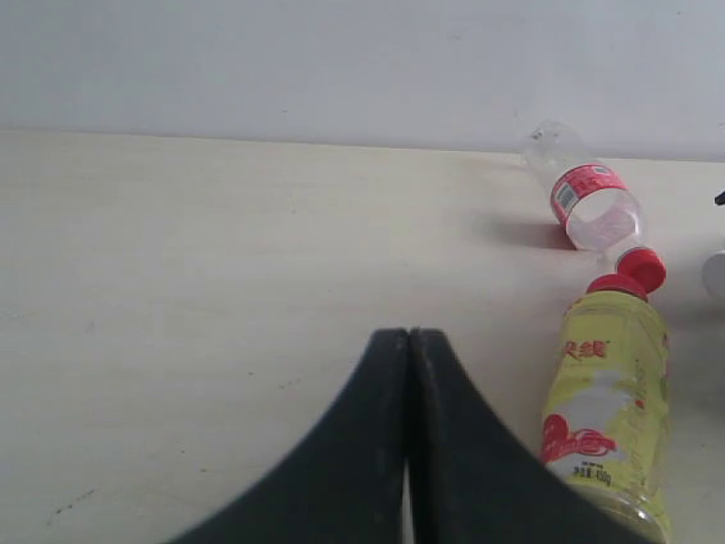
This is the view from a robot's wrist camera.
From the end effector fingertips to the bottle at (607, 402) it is 22.2 cm.
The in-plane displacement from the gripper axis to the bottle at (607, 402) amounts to 9.6 cm to the right and 12.5 cm down.
